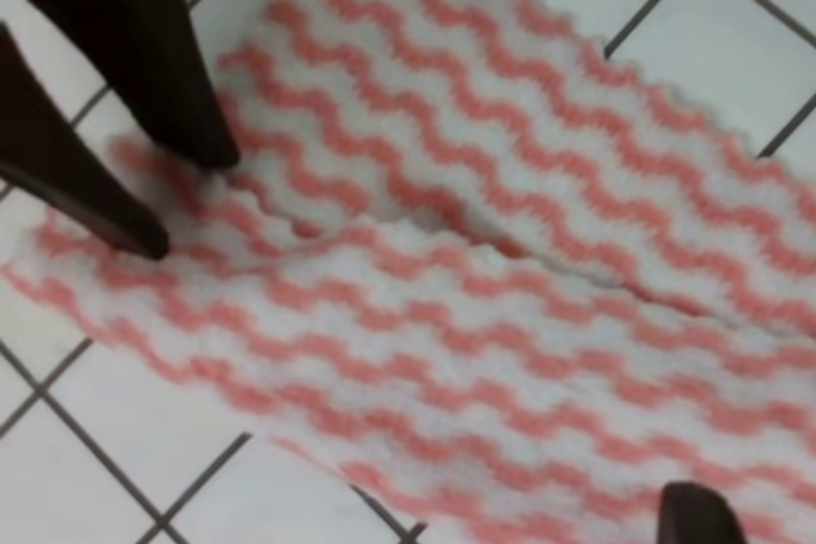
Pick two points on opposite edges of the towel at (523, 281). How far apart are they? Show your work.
Actual span ≈ 12.1 cm
Edge pixels: (395, 505), (640, 78)
Span in pixels = sqrt((640 - 395)^2 + (505 - 78)^2) = 492 px
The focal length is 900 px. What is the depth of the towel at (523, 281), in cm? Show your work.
Distance = focal length * actual span / span in pixels = 900 * 12.1 / 492 = 22.1 cm
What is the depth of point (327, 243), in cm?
22.4
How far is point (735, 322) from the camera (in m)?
0.214
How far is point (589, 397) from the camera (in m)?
0.215
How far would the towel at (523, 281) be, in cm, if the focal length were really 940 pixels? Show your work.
Distance = focal length * actual span / span in pixels = 940 * 12.1 / 492 = 23.1 cm
